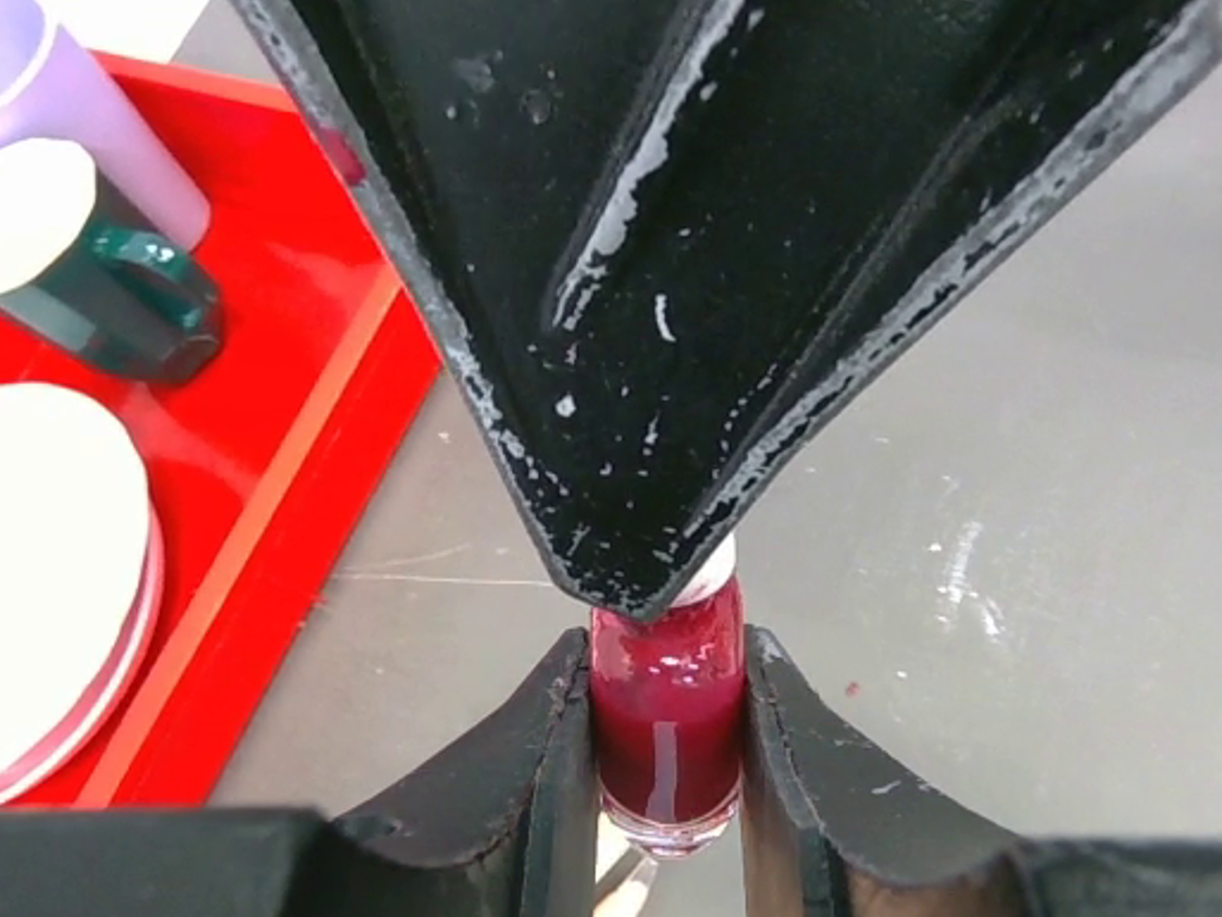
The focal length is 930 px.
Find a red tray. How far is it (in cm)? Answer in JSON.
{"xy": [289, 441], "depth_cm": 38.1}
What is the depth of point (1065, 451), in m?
0.386
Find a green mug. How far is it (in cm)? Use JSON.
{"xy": [41, 239], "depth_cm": 40.6}
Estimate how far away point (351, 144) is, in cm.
6.5
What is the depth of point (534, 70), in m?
0.065
